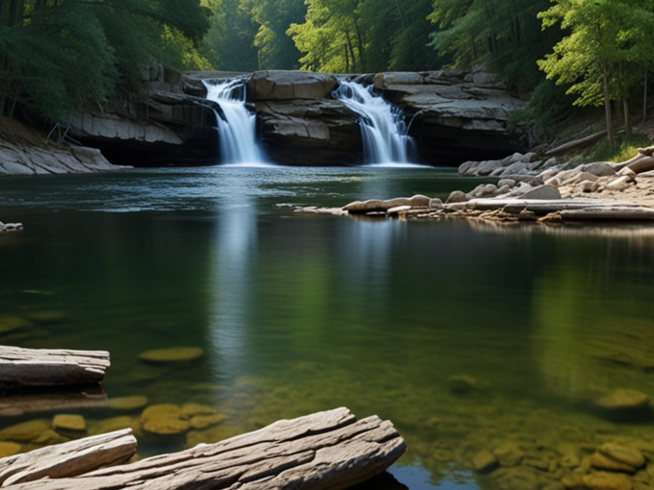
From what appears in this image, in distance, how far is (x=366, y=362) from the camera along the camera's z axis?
11.6 ft

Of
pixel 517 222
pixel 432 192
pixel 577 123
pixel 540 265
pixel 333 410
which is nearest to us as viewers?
pixel 333 410

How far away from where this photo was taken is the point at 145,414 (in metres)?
2.72

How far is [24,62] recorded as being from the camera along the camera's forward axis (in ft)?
80.8

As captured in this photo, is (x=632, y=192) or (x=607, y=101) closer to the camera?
(x=632, y=192)

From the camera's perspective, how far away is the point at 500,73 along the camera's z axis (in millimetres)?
37051

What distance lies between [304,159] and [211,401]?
35306mm

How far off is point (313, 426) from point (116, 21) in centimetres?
3189

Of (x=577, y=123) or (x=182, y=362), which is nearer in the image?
(x=182, y=362)

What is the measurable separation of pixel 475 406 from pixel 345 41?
57.6m

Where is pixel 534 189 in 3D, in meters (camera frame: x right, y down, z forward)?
(3.87, -1.04, 11.94)

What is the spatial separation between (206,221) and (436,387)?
8164 millimetres

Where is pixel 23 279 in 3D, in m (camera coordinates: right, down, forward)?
(-2.85, 0.32, 5.57)

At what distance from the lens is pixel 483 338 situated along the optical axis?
4.03m

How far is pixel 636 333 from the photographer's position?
4.20 meters

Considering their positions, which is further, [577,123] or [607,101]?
[577,123]

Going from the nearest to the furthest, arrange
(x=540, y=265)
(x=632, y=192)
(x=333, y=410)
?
(x=333, y=410) → (x=540, y=265) → (x=632, y=192)

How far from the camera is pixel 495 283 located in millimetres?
5826

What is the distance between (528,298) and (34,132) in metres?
28.6

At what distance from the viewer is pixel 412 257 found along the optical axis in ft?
23.9

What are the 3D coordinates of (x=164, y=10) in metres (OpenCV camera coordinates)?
(-8.07, -11.70, 30.17)

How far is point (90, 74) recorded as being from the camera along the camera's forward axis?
2624 centimetres

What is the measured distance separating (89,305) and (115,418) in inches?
87.1
